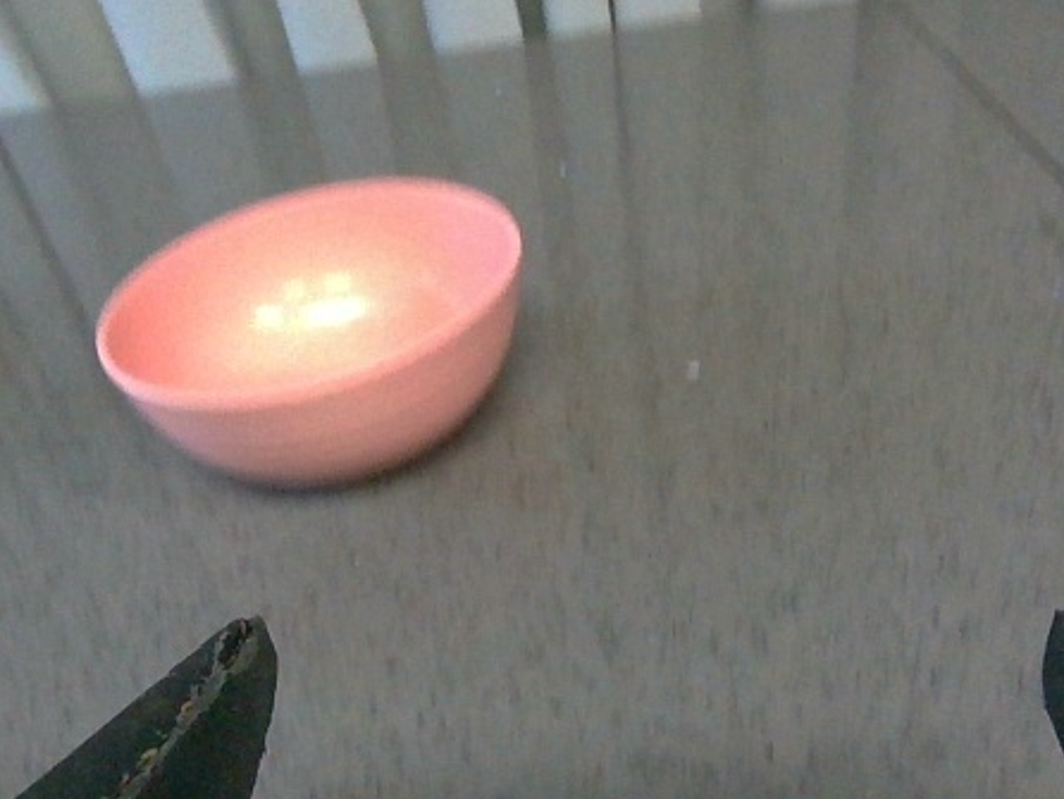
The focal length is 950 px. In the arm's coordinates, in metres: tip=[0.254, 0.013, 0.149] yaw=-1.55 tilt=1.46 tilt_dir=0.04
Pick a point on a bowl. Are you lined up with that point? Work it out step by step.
Bowl: at (311, 325)
Going straight down, the gripper lands: below the picture
Error right in the picture ≈ -0.118 m
Error up in the picture ≈ 0.249 m
Picture right, in the arm's axes = (cos(yaw), sin(yaw)) = (cos(-1.55), sin(-1.55)) = (0.021, -1.000)
Picture up, in the arm's axes = (-sin(yaw), cos(yaw)) = (1.000, 0.021)
Move = error right × picture right + error up × picture up = -0.118 × (0.021, -1.000) + 0.249 × (1.000, 0.021) = (0.247, 0.123) m
New position = tip + move = (0.254, 0.013) + (0.247, 0.123) = (0.501, 0.136) m
Distance to move = √(0.247² + 0.123²) = 0.276 m
Lined up (within 0.02 m)? 0.276 ≥ 0.02, so no
